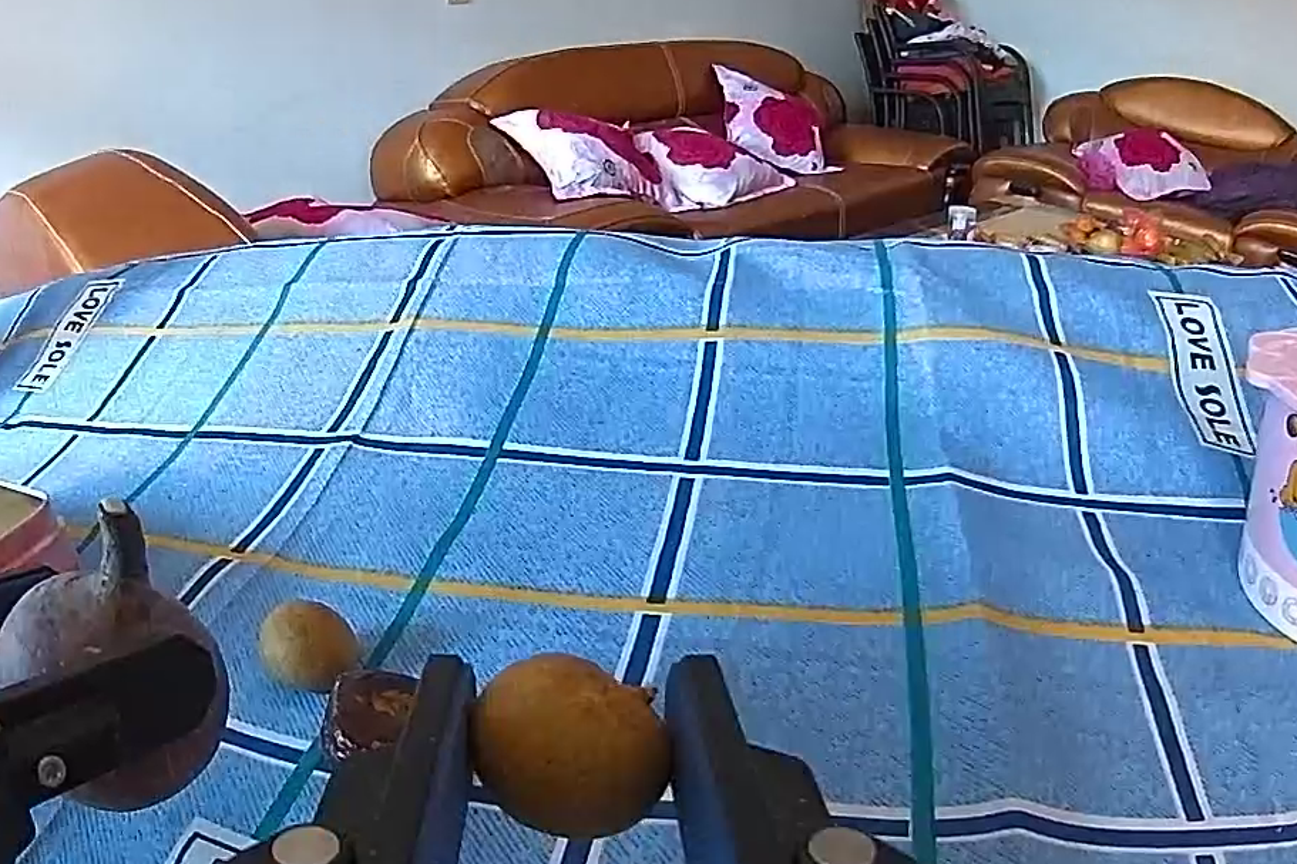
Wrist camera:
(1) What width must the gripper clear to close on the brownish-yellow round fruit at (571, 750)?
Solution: 26 millimeters
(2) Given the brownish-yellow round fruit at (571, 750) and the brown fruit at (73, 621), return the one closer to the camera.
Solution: the brownish-yellow round fruit
